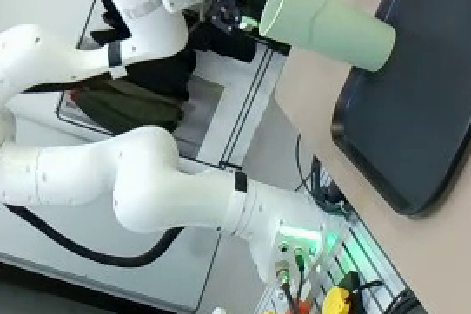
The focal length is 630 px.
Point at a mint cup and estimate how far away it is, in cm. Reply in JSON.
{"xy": [301, 16], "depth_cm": 72.4}
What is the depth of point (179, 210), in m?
1.07
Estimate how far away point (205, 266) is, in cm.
483.7
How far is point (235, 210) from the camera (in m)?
1.11
